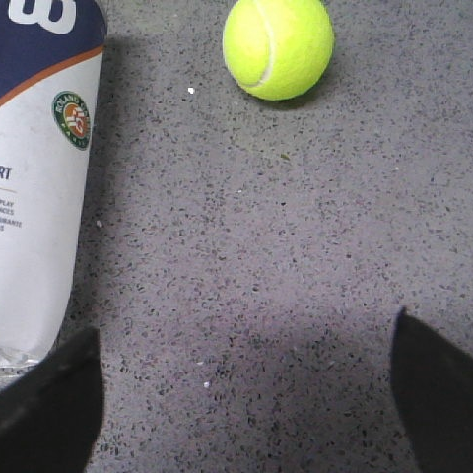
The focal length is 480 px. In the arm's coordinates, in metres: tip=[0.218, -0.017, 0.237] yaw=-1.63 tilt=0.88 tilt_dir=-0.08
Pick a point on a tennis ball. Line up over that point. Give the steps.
Tennis ball: at (277, 41)
Going straight down, the gripper lands at: (245, 429)
Offset right in the picture ≈ 0.021 m
Offset up in the picture ≈ 0.193 m
Picture right, in the arm's axes = (cos(yaw), sin(yaw)) = (cos(-1.63), sin(-1.63)) = (-0.059, -0.998)
Picture up, in the arm's axes = (-sin(yaw), cos(yaw)) = (0.998, -0.059)
Move = offset right · picture right + offset up · picture up = 0.021 · (-0.059, -0.998) + 0.193 · (0.998, -0.059) = (0.191, -0.032) m
Goal = tip + move = (0.218, -0.017) + (0.191, -0.032) = (0.409, -0.049) m
Distance to move = √(0.191² + (-0.032)²) = 0.194 m
Lined up before the move (within 0.02 m)? 0.194 ≥ 0.02, so no
